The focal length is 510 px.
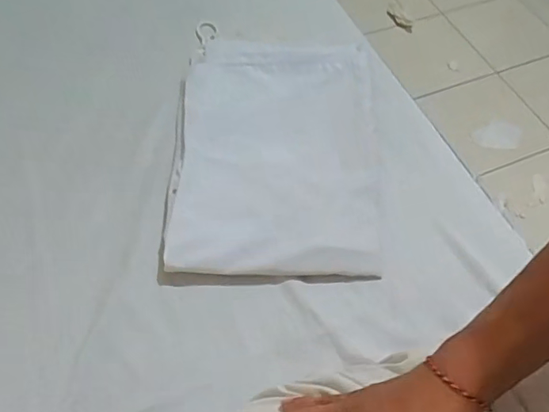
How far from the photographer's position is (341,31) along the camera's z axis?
1.263 m

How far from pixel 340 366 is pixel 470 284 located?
175 mm

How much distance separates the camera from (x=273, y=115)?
25.93 inches

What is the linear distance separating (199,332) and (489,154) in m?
1.020

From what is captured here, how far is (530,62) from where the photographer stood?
1484 mm

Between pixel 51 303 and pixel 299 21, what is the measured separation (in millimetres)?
882

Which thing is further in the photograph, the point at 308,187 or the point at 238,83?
the point at 238,83

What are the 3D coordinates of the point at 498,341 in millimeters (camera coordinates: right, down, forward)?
(131, 79, 296)

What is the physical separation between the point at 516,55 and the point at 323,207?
120.8cm

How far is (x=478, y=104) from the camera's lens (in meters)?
1.384

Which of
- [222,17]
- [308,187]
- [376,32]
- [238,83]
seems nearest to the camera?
[308,187]

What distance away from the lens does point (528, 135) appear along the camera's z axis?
1333 millimetres

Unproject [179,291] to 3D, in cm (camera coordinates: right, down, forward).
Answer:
(-10.4, 9.4, 56.7)

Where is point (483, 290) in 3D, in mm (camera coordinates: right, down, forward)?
(234, 94, 566)

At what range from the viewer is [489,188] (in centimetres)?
125.5

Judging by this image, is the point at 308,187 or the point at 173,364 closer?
the point at 173,364

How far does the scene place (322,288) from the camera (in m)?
0.570

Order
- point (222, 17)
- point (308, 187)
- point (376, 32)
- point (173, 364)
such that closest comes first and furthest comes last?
point (173, 364) → point (308, 187) → point (222, 17) → point (376, 32)

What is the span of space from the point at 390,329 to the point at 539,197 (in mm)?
871

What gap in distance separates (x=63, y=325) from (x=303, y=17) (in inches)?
35.45

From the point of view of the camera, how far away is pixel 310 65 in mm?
698

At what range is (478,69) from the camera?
4.773ft

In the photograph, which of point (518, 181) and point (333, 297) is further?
point (518, 181)
